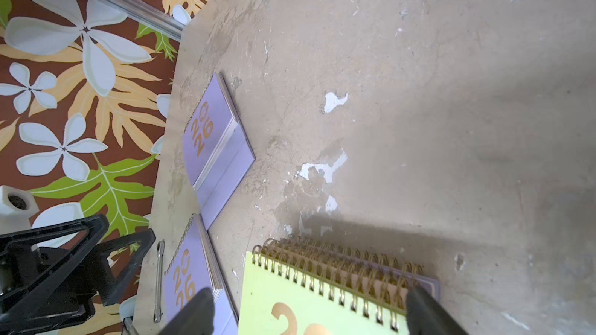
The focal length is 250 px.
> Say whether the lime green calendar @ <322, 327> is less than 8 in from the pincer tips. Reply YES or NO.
YES
